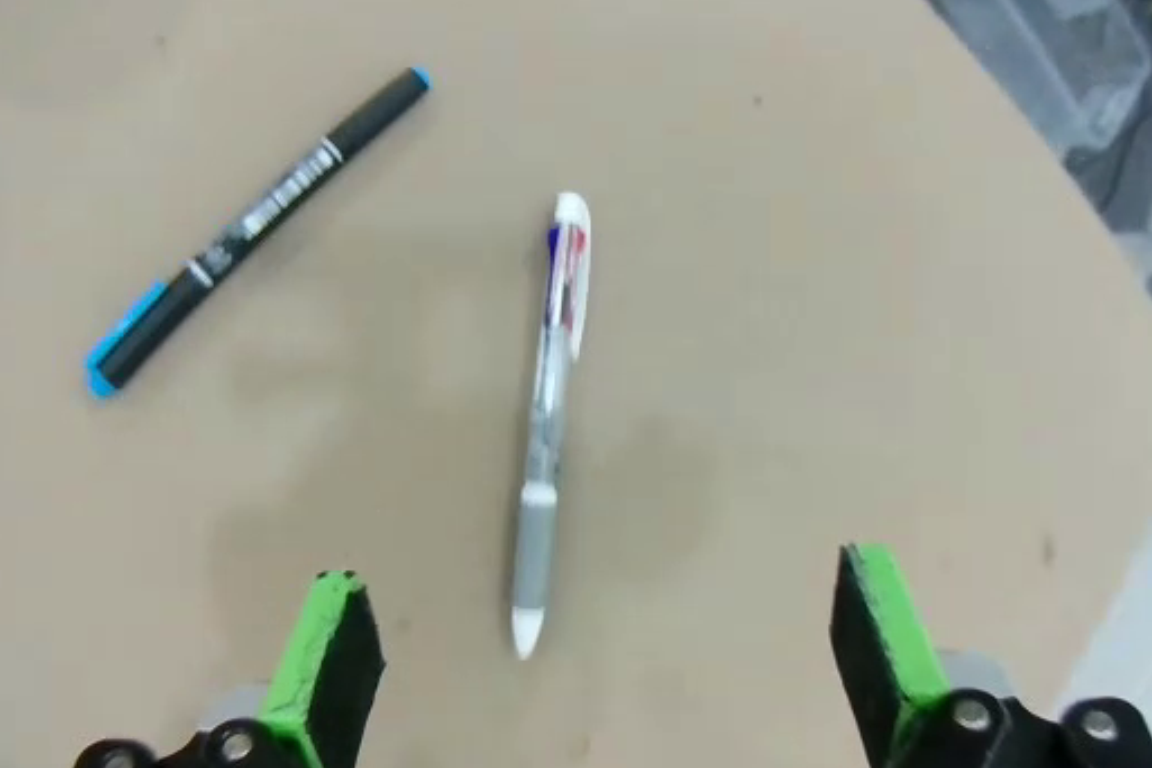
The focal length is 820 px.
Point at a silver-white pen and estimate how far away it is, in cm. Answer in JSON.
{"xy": [551, 418], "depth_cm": 25.0}
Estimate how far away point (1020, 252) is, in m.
0.315
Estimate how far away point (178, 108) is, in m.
0.213
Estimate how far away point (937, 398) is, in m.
0.304
